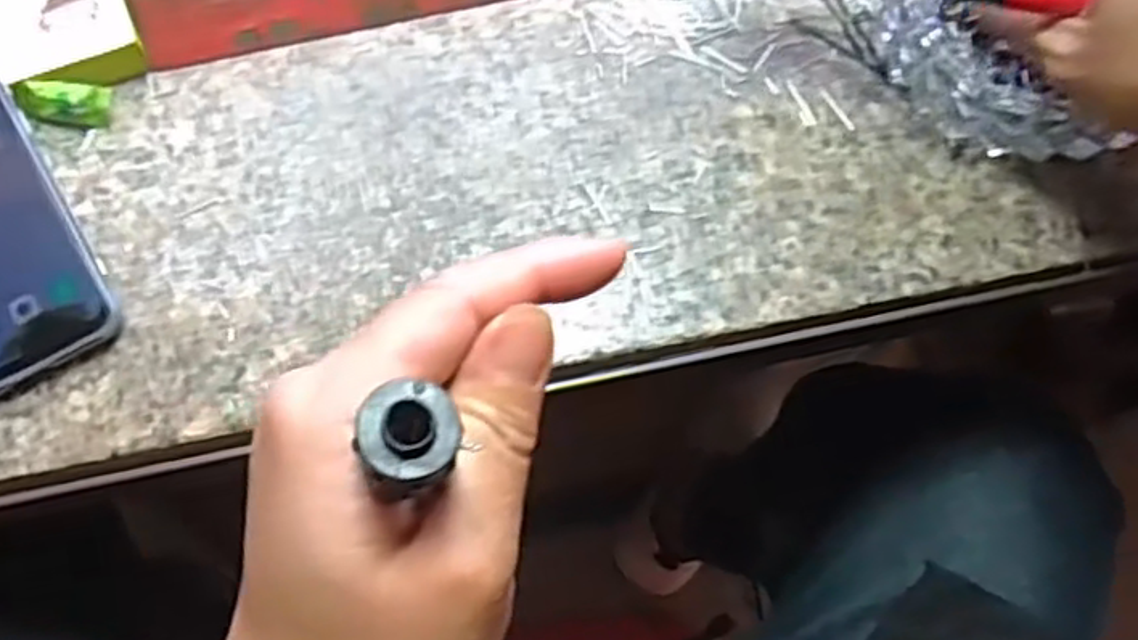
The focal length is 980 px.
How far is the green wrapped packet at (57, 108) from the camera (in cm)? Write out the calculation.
Opposite edges: (14, 96), (112, 108)
True size ≈ 3.8 cm
Size in pixels = √((112 - 14)² + (108 - 96)²) = 99 px
Depth = focal length × true size / size in pixels = 980 × 3.8 / 99 = 37.6 cm
